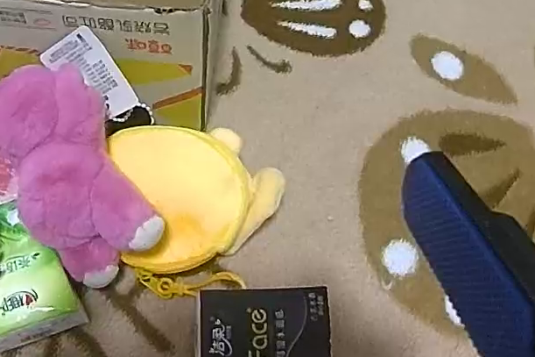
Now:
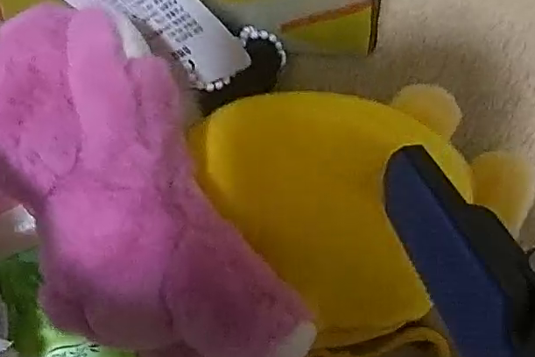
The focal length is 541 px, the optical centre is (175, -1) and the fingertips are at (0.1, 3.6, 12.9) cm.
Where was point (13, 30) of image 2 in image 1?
[25, 70]
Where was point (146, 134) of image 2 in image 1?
[91, 120]
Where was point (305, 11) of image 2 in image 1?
[167, 94]
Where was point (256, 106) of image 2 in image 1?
[140, 130]
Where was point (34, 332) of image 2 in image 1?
out of view
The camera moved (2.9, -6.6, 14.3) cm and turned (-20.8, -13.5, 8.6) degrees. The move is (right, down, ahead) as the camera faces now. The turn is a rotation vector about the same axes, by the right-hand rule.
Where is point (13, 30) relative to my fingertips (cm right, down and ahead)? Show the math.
Match in image 1: (25, 70)
Lens distortion: small
Corrected for the turn = (25, 70) rotated by (20.8, 13.5, -8.6) degrees = (153, -116)
Parallax in y = -116 - 30 = -146 px
Pixels from centre = -116 - (-1) = -115 px
Depth = (focal length * move down - pixels from centre * move ahead) / parallax = (541 * (-6.6) - (-115) * 14.3) / (-146) = (-3570.6 - (-1644.5)) / (-146) = -1926.1 / (-146) = 13.2 cm
Right of the camera ≈ -4.1 cm
Down from the camera ≈ 0.8 cm
Offset = (right, down, depth) - fingertips = (-4.1, 0.8, 13.2) - (0.1, 3.6, 12.9) = (-4.2, -2.8, 0.3) cm
If I closed now, would that point be between the fingertips? no
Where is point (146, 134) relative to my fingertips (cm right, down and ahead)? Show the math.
Match in image 1: (91, 120)
Lens distortion: small
Corrected for the turn = (91, 120) rotated by (20.8, 13.5, -8.6) degrees = (224, -78)
Parallax in y = -78 - 134 = -212 px
Pixels from centre = -78 - (-1) = -77 px
Depth = (focal length * move down - pixels from centre * move ahead) / parallax = (541 * (-6.6) - (-77) * 14.3) / (-212) = (-3570.6 - (-1101.1)) / (-212) = -2469.5 / (-212) = 11.6 cm
Right of the camera = (x - centre x) * depth / focal length = (146 - 175) * 11.6 / 541 = -0.6 cm
Down from the camera = (y - centre y) * depth / focal length = (134 - (-1)) * 11.6 / 541 = 2.9 cm
Offset = (right, down, depth) - fingertips = (-0.6, 2.9, 11.6) - (0.1, 3.6, 12.9) = (-0.7, -0.7, -1.3) cm
If I closed now, would that point be between the fingertips? yes
